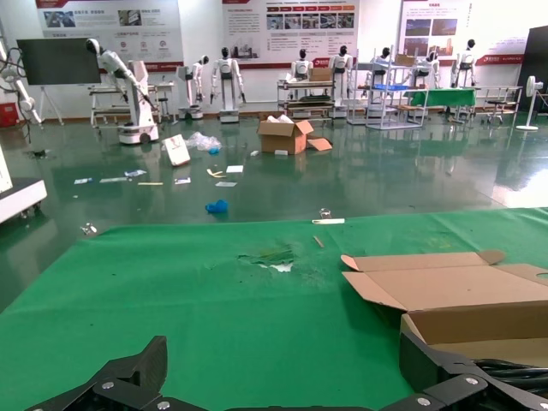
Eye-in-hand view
**Question:** Distance of the spot at column 451, row 48 relative to the spot at column 171, row 378, in meters?
**Answer:** I'd say 6.8 m.

**Question:** If I'm looking through this camera, how far away is the spot at column 171, row 378, in meters?
**Answer:** I'd estimate 0.4 m.

**Question:** Kindly provide the distance between the spot at column 468, row 61 and the spot at column 201, row 28. [meters]
**Answer:** Somewhere around 4.4 m.

**Question:** How far is the spot at column 201, row 28 from me, looking through this camera, in meters?
**Answer:** Somewhere near 5.6 m.

**Question:** Where along the depth axis is the spot at column 451, row 48, counting from the camera, in meters?
**Answer:** Looks like 5.6 m.

**Question:** Guess how far the spot at column 477, row 46 is from the lens. [meters]
**Answer:** Roughly 5.7 m from the viewpoint.

